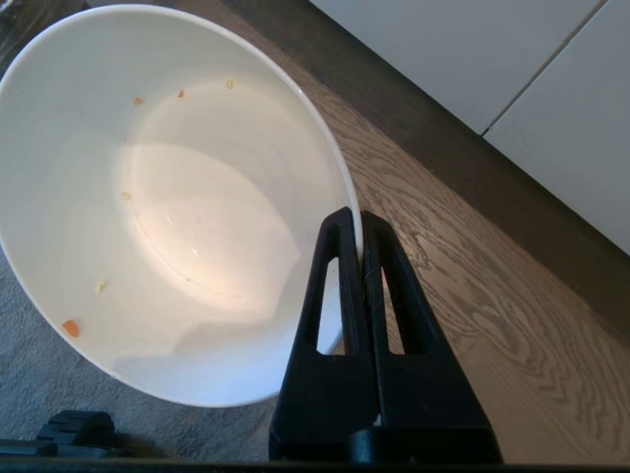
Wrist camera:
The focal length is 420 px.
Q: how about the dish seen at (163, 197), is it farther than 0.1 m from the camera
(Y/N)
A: Y
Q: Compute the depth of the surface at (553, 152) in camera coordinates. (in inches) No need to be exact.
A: about 21 in
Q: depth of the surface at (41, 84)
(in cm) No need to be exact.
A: about 14 cm
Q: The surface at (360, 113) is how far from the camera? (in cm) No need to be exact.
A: about 74 cm
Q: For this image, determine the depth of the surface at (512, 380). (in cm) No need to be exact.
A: about 66 cm
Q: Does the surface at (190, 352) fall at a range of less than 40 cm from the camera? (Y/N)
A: Y
